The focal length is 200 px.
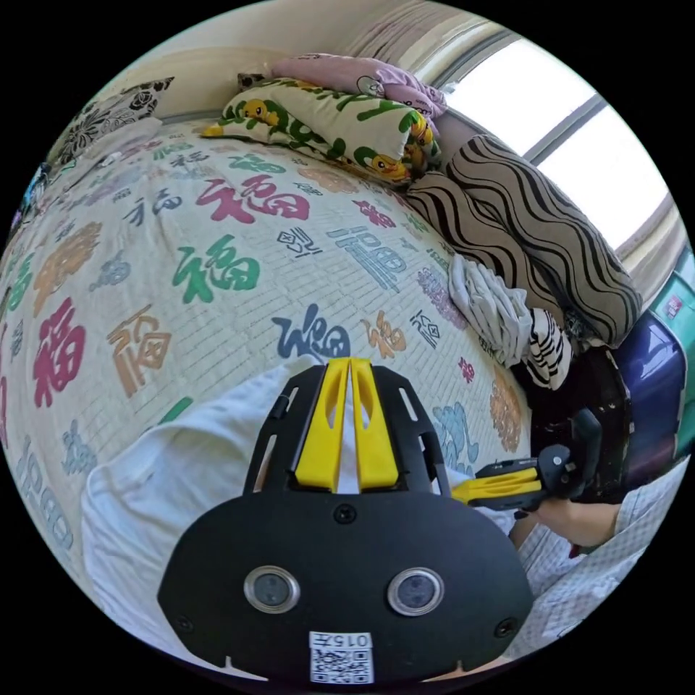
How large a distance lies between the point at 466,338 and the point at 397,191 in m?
1.009

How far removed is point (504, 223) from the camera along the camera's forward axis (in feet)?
2.445

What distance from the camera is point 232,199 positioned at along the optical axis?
13.96 inches

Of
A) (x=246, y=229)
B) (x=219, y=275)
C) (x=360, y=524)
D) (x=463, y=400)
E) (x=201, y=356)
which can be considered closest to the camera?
(x=360, y=524)

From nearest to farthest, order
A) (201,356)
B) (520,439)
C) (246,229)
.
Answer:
1. (201,356)
2. (246,229)
3. (520,439)

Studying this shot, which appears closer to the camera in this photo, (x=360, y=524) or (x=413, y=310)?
(x=360, y=524)

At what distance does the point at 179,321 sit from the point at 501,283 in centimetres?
99.0

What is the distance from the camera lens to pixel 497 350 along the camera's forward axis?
2.007 feet

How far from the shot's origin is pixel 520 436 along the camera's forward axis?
0.516m

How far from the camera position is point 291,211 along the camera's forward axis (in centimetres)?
42.1

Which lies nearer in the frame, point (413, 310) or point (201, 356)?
point (201, 356)

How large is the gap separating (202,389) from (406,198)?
1.295 meters

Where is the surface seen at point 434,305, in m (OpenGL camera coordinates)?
(0.228, 0.138, -0.522)

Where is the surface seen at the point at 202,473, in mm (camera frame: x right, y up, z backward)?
(-166, -132, -169)

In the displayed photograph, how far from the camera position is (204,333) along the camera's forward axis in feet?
0.758

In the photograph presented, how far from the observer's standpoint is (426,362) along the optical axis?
406 mm

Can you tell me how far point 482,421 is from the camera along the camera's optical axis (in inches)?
17.07

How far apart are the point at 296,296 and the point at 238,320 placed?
104 millimetres

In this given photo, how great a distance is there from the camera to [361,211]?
23.38 inches

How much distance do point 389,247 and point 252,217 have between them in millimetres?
388

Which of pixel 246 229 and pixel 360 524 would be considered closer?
pixel 360 524

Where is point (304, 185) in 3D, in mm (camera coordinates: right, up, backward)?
(-152, 556, -521)

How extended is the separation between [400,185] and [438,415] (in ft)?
4.112
